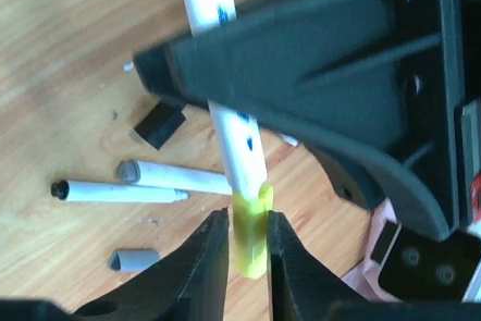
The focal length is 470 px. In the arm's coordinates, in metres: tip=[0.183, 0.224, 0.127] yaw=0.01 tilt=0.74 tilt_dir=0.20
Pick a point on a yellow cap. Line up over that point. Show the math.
Yellow cap: at (248, 208)
Where the gripper would land: (246, 222)
Gap right in the image ≈ 0.000 m
Gap up in the image ≈ 0.009 m
Image right, in the arm's axes = (cos(yaw), sin(yaw)) = (cos(0.01), sin(0.01)) = (1.000, 0.010)
Image up, in the arm's axes = (-sin(yaw), cos(yaw)) = (-0.010, 1.000)
Move = gap right · image right + gap up · image up = 0.000 · (1.000, 0.010) + 0.009 · (-0.010, 1.000) = (0.000, 0.009) m
Target = tip + move = (0.183, 0.224) + (0.000, 0.009) = (0.183, 0.233) m
Distance to move = √(0.000² + 0.009²) = 0.009 m
Lined up already (within 0.02 m)? 0.009 < 0.02, so yes
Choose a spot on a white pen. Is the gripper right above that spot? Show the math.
White pen: at (69, 190)
Where the gripper would land: (246, 222)
Gap right in the image ≈ -0.027 m
Gap up in the image ≈ -0.046 m, ignoring height (the point only appears above the landing spot because of the viewpoint)
Image right, in the arm's axes = (cos(yaw), sin(yaw)) = (cos(0.01), sin(0.01)) = (1.000, 0.010)
Image up, in the arm's axes = (-sin(yaw), cos(yaw)) = (-0.010, 1.000)
Move = gap right · image right + gap up · image up = -0.027 · (1.000, 0.010) + (-0.046) · (-0.010, 1.000) = (-0.027, -0.046) m
Target = tip + move = (0.183, 0.224) + (-0.027, -0.046) = (0.156, 0.178) m
Distance to move = √((-0.027)² + (-0.046)²) = 0.053 m
Lined up (within 0.02 m)? 0.053 ≥ 0.02, so no
